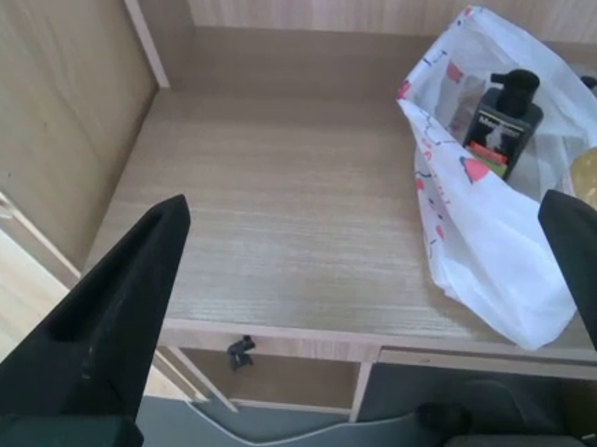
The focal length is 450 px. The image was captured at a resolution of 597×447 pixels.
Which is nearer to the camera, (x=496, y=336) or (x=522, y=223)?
(x=522, y=223)

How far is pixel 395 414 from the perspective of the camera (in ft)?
3.393

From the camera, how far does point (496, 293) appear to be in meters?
0.379

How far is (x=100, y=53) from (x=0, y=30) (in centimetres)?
13.4

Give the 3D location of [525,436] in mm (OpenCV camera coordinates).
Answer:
(501, 473, 981)

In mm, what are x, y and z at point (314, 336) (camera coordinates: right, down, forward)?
(15, 109, 436)

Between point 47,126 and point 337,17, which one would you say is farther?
point 337,17

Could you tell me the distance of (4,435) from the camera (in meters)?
0.066

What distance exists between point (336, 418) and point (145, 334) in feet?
3.384

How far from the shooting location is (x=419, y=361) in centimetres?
53.6

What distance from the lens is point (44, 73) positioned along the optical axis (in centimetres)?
43.1

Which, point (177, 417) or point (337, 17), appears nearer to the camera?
point (337, 17)

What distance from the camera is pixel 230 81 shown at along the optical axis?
629mm

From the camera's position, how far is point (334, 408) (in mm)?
943

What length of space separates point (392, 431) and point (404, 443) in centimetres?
3.6

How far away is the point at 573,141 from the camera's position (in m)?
0.501

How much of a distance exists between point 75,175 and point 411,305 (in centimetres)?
37.2

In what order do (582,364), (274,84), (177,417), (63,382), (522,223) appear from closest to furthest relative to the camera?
(63,382) → (522,223) → (582,364) → (274,84) → (177,417)

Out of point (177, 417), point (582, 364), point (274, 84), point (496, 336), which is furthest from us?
point (177, 417)

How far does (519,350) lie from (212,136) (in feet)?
1.369

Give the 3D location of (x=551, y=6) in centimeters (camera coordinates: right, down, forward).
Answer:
(34.5, -29.7, 60.9)

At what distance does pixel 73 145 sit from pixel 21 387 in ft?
1.518

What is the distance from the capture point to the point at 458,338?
16.37 inches
